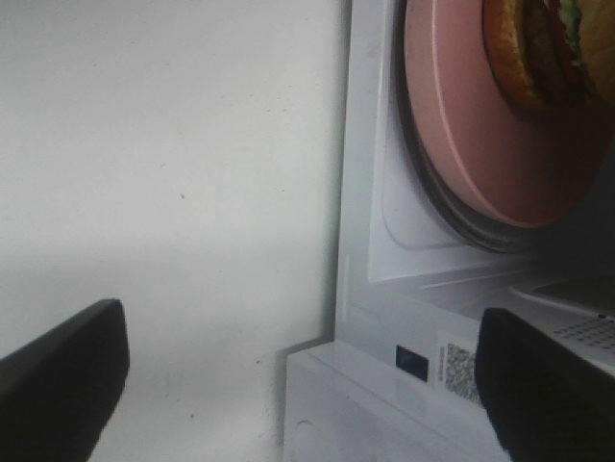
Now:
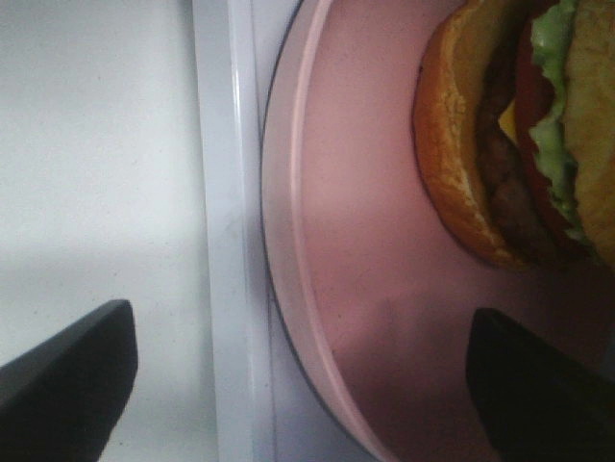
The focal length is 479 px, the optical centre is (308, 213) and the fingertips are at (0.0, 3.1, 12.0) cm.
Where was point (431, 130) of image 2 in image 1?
[497, 3]
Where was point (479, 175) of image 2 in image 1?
[523, 33]
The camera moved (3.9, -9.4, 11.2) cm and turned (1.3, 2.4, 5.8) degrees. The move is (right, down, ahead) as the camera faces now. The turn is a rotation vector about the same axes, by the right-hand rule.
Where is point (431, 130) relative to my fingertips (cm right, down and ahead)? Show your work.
Match in image 1: (497, 3)
Lens distortion: small
Corrected for the turn = (497, 3) rotated by (-1.3, -2.4, -5.8) degrees = (452, 2)
Shift in y = 2 - 130 = -128 px
Pixels from centre = 2 - 213 = -211 px
Depth = (focal length * move down - pixels from centre * move ahead) / shift = (479 * (-9.4) - (-211) * 11.2) / (-128) = (-4502.6 - (-2363.2)) / (-128) = -2139.4 / (-128) = 16.7 cm
Right of the camera = (x - centre x) * depth / focal length = (431 - 308) * 16.7 / 479 = 4.3 cm
Down from the camera = (y - centre y) * depth / focal length = (130 - 213) * 16.7 / 479 = -2.9 cm
Offset = (right, down, depth) - fingertips = (4.3, -2.9, 16.7) - (0.0, 3.1, 12.0) = (4.3, -6.0, 4.7) cm
Would closing now pinch that exact spot? no
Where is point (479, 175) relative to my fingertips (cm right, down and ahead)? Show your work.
Match in image 1: (523, 33)
Lens distortion: small
Corrected for the turn = (523, 33) rotated by (-1.3, -2.4, -5.8) degrees = (480, 29)
Shift in y = 29 - 175 = -146 px
Pixels from centre = 29 - 213 = -184 px
Depth = (focal length * move down - pixels from centre * move ahead) / shift = (479 * (-9.4) - (-184) * 11.2) / (-146) = (-4502.6 - (-2060.8)) / (-146) = -2441.8 / (-146) = 16.7 cm
Right of the camera = (x - centre x) * depth / focal length = (479 - 308) * 16.7 / 479 = 6.0 cm
Down from the camera = (y - centre y) * depth / focal length = (175 - 213) * 16.7 / 479 = -1.3 cm
Offset = (right, down, depth) - fingertips = (6.0, -1.3, 16.7) - (0.0, 3.1, 12.0) = (6.0, -4.4, 4.7) cm
Would closing now pinch that exact spot? no
